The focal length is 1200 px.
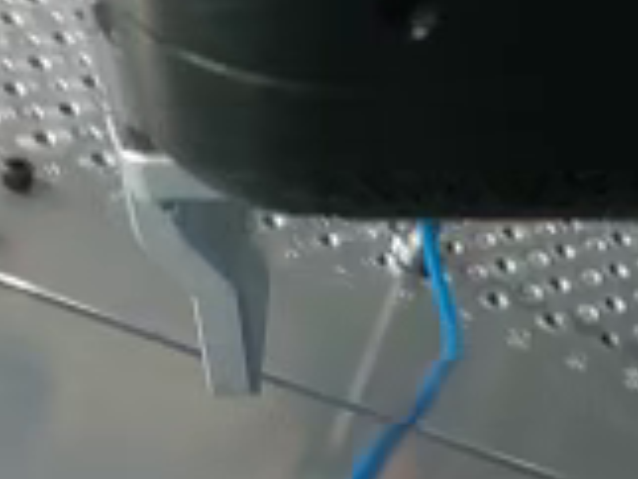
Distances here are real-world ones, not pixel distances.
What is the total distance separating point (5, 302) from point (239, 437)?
7.8cm

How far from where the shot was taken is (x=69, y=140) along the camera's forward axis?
16.14 inches

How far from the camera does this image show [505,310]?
0.395 meters

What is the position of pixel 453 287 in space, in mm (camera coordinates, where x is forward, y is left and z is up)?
(398, -45, -16)

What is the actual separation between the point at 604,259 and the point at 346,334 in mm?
116

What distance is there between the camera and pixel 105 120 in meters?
0.422

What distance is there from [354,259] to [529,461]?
3.64 inches

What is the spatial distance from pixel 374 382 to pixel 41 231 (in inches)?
4.38

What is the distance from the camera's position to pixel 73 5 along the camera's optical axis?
1.558 ft

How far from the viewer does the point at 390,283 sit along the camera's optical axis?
1.286ft

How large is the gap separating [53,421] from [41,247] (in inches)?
2.73

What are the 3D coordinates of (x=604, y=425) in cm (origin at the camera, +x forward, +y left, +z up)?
(36.4, -8.8, -5.7)

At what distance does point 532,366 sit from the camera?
37.6cm

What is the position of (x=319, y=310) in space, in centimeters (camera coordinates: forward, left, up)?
(37.4, 0.0, -2.2)

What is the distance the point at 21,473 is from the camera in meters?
0.300

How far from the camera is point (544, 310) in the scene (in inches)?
15.76

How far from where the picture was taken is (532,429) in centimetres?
35.5
